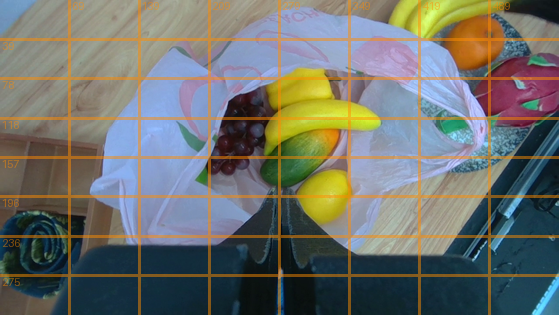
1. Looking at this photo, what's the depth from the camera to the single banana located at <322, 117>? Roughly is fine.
About 14 inches from the camera.
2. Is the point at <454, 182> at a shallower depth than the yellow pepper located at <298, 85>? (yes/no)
no
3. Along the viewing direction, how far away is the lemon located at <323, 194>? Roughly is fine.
Roughly 14 inches.
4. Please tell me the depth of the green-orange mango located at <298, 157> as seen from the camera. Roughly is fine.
That's 15 inches.
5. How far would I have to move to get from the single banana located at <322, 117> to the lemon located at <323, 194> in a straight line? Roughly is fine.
About 4 inches.
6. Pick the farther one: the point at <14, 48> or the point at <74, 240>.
The point at <14, 48> sits farther back.
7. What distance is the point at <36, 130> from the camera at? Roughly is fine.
The camera is 16 inches from the point at <36, 130>.
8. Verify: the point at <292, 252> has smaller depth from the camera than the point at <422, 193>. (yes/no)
yes
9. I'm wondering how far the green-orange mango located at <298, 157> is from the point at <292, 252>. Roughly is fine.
Looks like 12 inches.
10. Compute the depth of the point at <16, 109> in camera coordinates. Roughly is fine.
Maybe 16 inches.
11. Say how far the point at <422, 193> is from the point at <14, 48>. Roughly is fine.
25 inches or so.
